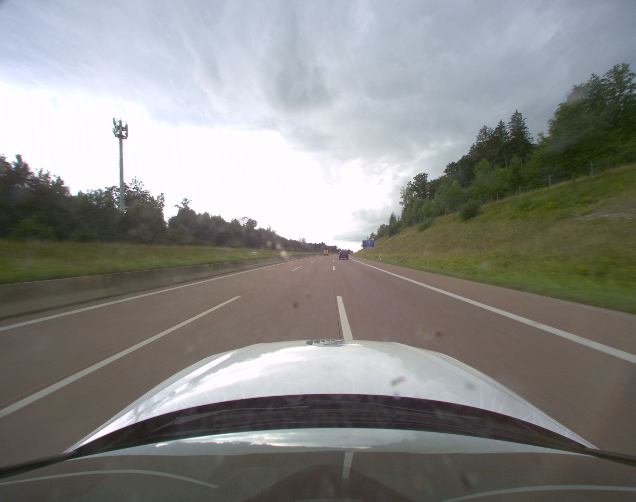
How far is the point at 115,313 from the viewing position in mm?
6148

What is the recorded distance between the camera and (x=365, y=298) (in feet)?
25.3

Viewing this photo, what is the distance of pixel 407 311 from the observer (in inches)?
231

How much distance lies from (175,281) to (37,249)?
33271 mm

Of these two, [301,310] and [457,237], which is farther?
[457,237]

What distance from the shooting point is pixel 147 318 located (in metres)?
5.56

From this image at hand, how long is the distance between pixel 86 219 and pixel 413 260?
58.6 m

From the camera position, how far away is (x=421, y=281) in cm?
1170

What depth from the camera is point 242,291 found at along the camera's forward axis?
9.47 meters

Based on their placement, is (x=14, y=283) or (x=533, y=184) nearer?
(x=14, y=283)

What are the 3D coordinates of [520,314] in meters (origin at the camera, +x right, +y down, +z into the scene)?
(4.65, 1.49, 5.59)

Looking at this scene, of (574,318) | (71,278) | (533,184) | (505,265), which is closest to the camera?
(574,318)

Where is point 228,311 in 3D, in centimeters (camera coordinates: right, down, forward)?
(-244, 159, 617)

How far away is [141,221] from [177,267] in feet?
189

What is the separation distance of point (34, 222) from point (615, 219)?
6003cm

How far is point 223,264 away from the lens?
58.3 feet

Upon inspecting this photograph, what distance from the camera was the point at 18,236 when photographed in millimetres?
31448

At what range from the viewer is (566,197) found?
2165 cm

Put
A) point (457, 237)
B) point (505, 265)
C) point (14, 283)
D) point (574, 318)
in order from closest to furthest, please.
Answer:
point (574, 318)
point (14, 283)
point (505, 265)
point (457, 237)

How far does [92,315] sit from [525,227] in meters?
27.6

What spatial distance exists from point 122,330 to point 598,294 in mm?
12889

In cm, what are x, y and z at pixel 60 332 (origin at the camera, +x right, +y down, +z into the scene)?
(-513, 160, 466)
